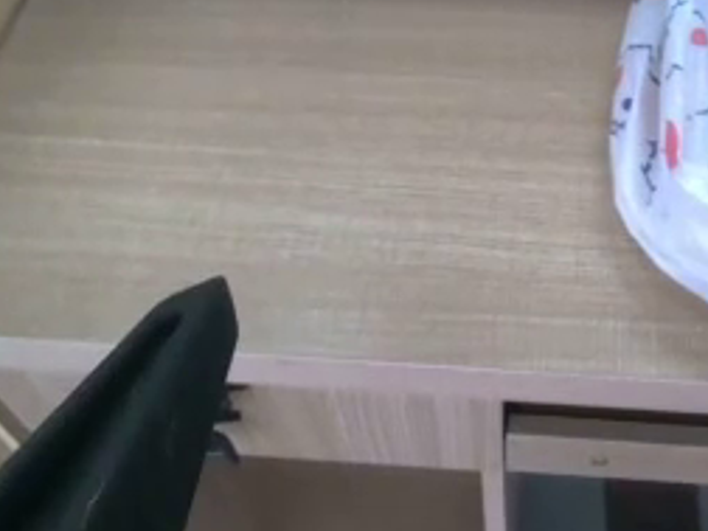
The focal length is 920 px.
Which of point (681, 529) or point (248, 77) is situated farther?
point (681, 529)

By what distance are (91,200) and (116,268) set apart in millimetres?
48

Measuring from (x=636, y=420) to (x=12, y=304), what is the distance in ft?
1.042

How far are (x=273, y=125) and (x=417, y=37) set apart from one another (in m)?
0.104

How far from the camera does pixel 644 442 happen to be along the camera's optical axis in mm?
477

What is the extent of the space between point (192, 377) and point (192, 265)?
35.7 cm

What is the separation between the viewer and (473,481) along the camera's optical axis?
0.970 meters

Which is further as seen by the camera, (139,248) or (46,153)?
(46,153)

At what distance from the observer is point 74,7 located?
0.604 metres

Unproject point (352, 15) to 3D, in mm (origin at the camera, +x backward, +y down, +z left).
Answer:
(-575, -148, -2)

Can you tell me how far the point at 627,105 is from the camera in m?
0.454

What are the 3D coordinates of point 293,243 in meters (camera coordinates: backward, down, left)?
(-0.471, -0.010, 0.028)

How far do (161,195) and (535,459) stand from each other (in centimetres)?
24.6

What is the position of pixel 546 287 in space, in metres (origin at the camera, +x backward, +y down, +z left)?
(-0.437, 0.011, -0.092)

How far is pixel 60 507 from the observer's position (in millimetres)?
95

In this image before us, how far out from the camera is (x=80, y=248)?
0.487 meters

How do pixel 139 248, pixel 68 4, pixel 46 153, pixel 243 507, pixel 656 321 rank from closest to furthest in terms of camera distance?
1. pixel 656 321
2. pixel 139 248
3. pixel 46 153
4. pixel 68 4
5. pixel 243 507

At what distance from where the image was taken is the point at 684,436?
0.475 meters

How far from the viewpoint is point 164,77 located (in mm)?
557

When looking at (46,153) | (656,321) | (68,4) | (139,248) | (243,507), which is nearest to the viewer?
(656,321)

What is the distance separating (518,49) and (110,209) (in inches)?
9.49

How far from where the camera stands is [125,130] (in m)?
0.534

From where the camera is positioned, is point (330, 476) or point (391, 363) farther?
point (330, 476)
